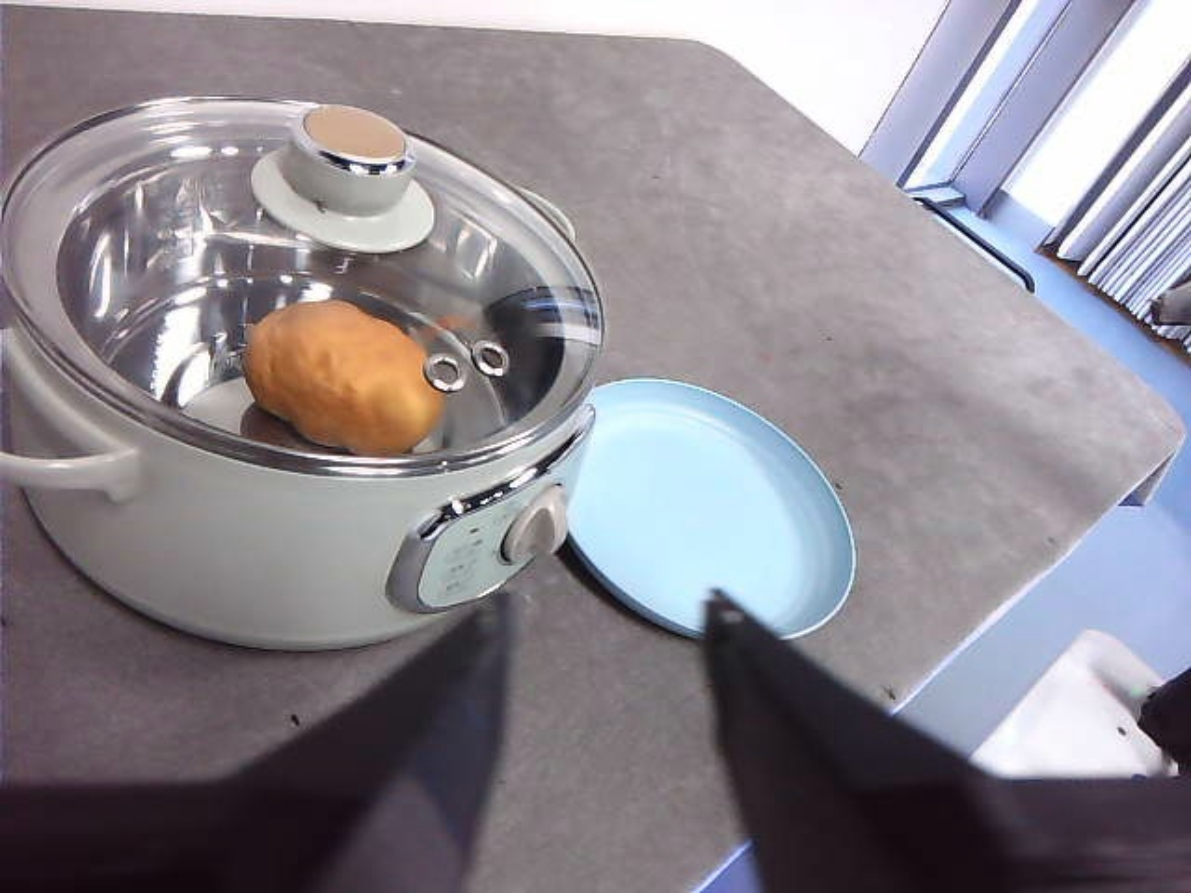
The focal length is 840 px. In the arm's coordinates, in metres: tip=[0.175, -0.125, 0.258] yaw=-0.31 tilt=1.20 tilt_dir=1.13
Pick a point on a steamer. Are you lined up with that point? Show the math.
Steamer: at (281, 501)
Where the gripper would land, going straight down: below the image
Gap right in the image ≈ -0.076 m
Gap up in the image ≈ 0.122 m
Image right, in the arm's axes = (cos(yaw), sin(yaw)) = (cos(-0.31), sin(-0.31)) = (0.952, -0.305)
Image up, in the arm's axes = (-sin(yaw), cos(yaw)) = (0.305, 0.952)
Move = gap right × image right + gap up × image up = -0.076 × (0.952, -0.305) + 0.122 × (0.305, 0.952) = (-0.035, 0.139) m
Goal = tip + move = (0.175, -0.125) + (-0.035, 0.139) = (0.140, 0.014) m
Distance to move = √((-0.035)² + 0.139²) = 0.143 m
Lined up (within 0.02 m)? 0.143 ≥ 0.02, so no
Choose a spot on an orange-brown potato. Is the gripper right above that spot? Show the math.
Orange-brown potato: at (345, 380)
Where the gripper would land, going straight down: below the image
Gap right in the image ≈ -0.071 m
Gap up in the image ≈ 0.202 m
Image right, in the arm's axes = (cos(yaw), sin(yaw)) = (cos(-0.31), sin(-0.31)) = (0.952, -0.305)
Image up, in the arm's axes = (-sin(yaw), cos(yaw)) = (0.305, 0.952)
Move = gap right × image right + gap up × image up = -0.071 × (0.952, -0.305) + 0.202 × (0.305, 0.952) = (-0.006, 0.214) m
Goal = tip + move = (0.175, -0.125) + (-0.006, 0.214) = (0.169, 0.089) m
Distance to move = √((-0.006)² + 0.214²) = 0.214 m
Lined up (within 0.02 m)? 0.214 ≥ 0.02, so no
